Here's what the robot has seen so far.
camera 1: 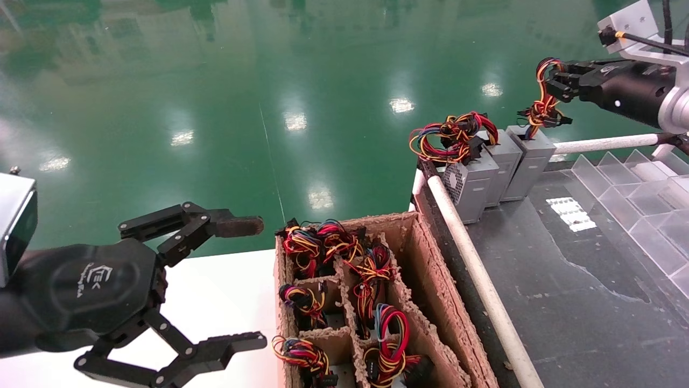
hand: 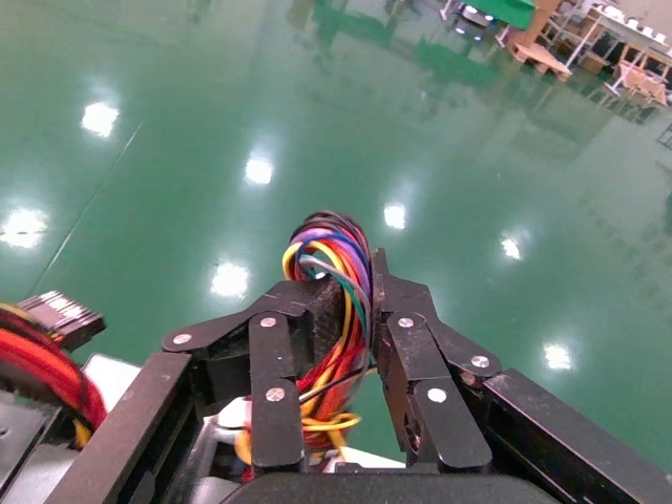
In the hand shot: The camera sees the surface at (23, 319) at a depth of 18.8 cm.
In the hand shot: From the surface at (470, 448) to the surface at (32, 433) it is 22.7 cm.
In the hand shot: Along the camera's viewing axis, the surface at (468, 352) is 10.6 cm out.
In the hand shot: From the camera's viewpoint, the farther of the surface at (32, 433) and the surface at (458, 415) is the surface at (32, 433).
